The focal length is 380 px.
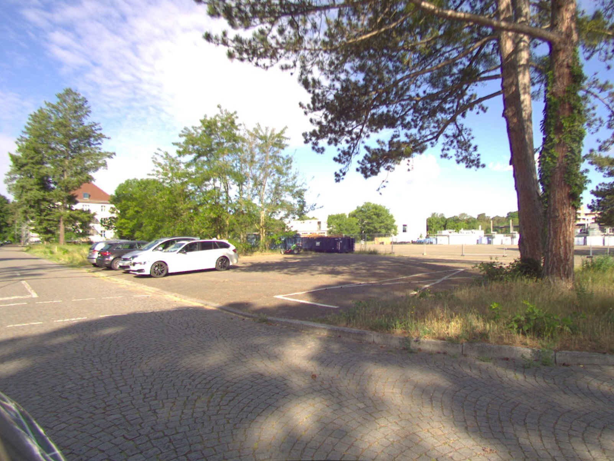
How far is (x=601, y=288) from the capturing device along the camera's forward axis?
814 centimetres

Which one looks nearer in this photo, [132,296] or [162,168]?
[132,296]

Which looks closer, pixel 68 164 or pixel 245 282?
pixel 245 282

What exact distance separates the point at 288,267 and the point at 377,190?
5.78m

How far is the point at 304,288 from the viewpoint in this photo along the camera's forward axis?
1108cm

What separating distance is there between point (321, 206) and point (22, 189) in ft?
220

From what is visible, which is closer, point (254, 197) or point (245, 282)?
point (245, 282)

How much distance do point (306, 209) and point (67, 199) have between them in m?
65.1

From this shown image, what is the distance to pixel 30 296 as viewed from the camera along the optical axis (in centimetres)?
1058

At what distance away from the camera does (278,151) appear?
96.9 ft

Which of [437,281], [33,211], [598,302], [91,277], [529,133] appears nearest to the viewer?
[598,302]

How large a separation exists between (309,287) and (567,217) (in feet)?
22.4

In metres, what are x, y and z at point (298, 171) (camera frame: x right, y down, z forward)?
(-0.70, -4.88, 32.67)

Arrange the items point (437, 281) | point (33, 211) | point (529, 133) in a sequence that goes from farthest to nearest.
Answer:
point (33, 211), point (437, 281), point (529, 133)

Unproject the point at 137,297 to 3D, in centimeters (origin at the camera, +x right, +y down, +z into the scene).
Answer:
(-459, 175, 1065)

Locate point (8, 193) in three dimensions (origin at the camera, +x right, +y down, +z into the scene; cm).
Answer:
(-5598, -680, 7479)

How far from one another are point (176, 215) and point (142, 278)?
1202 centimetres

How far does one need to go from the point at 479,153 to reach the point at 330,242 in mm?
24068

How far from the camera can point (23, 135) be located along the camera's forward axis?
75486mm

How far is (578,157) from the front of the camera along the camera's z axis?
8.59m

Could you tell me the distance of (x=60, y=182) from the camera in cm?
7139

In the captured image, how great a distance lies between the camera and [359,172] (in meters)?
14.6

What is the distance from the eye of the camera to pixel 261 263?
21.6 meters
